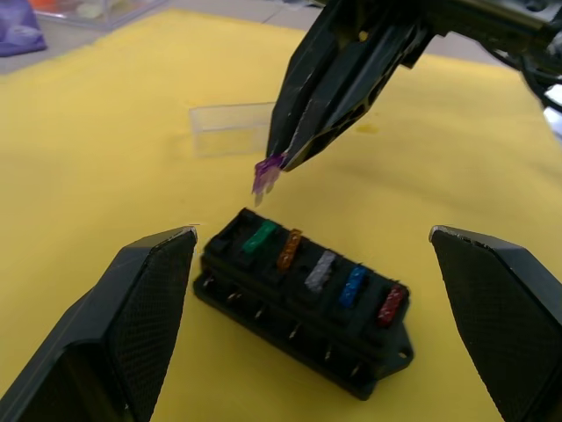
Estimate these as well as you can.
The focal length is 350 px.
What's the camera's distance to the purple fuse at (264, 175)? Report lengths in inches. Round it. 6 in
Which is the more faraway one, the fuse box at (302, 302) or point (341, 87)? the fuse box at (302, 302)
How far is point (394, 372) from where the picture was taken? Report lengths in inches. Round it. 6 in
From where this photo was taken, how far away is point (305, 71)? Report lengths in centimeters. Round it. 13 cm
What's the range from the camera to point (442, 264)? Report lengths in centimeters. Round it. 10 cm
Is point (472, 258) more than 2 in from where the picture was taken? yes
